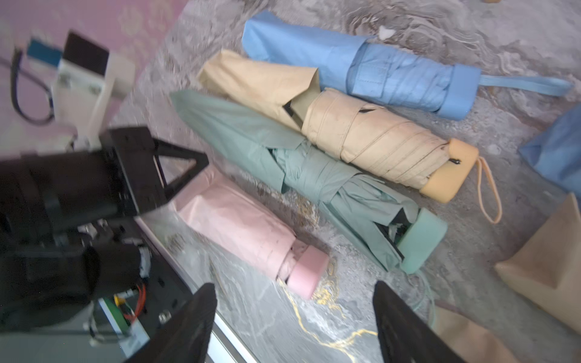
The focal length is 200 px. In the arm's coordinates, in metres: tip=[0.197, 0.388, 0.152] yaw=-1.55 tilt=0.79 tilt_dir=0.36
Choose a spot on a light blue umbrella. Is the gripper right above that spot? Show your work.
Light blue umbrella: pixel (376, 72)
Going straight down, the gripper lands at: (329, 265)
Error right in the image ≈ 0.059 m
Error up in the image ≈ 0.178 m
Image right, in the arm's axes = (cos(yaw), sin(yaw)) = (cos(-1.55), sin(-1.55)) = (0.021, -1.000)
Image up, in the arm's axes = (-sin(yaw), cos(yaw)) = (1.000, 0.021)
Move = error right × image right + error up × image up = 0.059 × (0.021, -1.000) + 0.178 × (1.000, 0.021) = (0.179, -0.055) m
New position = tip + move = (0.197, 0.388) + (0.179, -0.055) = (0.376, 0.333) m
Length of the move = √(0.179² + (-0.055)²) = 0.187 m
Lined up (within 0.02 m)? 0.187 ≥ 0.02, so no
